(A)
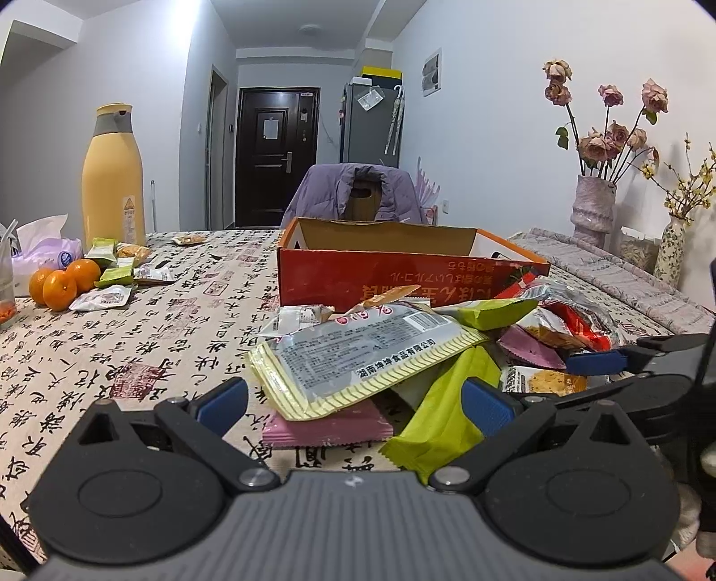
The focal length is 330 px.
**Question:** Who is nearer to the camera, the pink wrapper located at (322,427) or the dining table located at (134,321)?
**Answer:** the pink wrapper

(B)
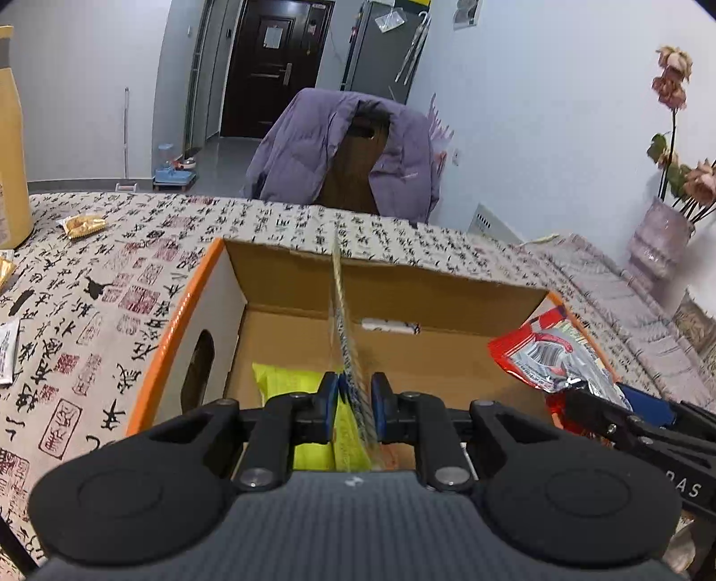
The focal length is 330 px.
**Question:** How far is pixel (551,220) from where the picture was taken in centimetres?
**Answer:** 102.0 centimeters

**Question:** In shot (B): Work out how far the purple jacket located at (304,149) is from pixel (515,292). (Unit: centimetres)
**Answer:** 83.5 centimeters

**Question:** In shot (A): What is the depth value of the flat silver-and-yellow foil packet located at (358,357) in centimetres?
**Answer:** 20.7 centimeters

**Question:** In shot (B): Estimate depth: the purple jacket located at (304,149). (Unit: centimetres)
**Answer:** 94.1 centimeters

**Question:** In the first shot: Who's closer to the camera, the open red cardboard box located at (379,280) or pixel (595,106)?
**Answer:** the open red cardboard box located at (379,280)

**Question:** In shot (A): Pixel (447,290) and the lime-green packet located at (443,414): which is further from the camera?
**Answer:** pixel (447,290)

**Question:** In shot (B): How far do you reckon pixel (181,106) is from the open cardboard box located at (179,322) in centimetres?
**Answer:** 322.1 centimeters

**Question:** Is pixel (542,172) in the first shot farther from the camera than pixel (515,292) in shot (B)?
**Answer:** yep

